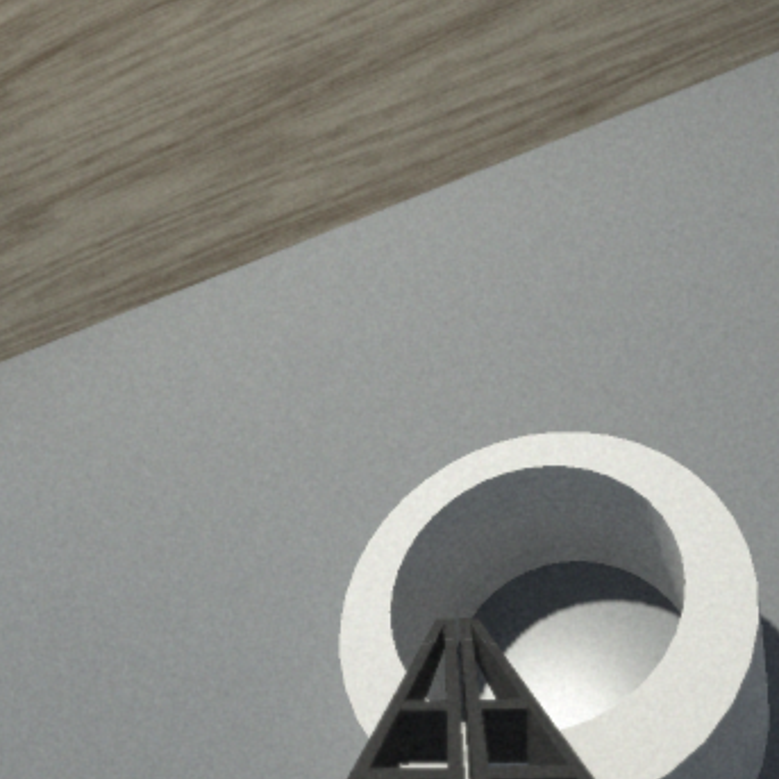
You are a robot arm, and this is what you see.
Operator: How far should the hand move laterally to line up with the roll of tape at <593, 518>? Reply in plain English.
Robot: For the roll of tape: 46 mm right.
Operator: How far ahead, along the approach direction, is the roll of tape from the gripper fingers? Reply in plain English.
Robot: The roll of tape is 64 mm ahead.
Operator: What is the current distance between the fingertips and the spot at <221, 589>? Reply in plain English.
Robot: Looks like 171 mm.
